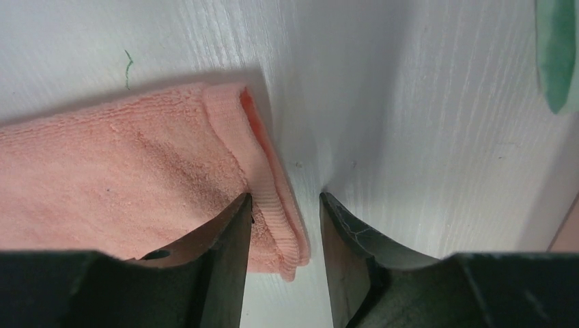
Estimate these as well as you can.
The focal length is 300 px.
What's the left-right separation from the fingertips to the pink towel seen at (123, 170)?
1. 7.9 cm to the left 2. 7.9 cm to the right
Answer: 1.
How big is the sideways gap from the hand to the mint-green cloth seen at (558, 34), and which way?
1. 8.7 cm to the left 2. 8.7 cm to the right
Answer: 2.
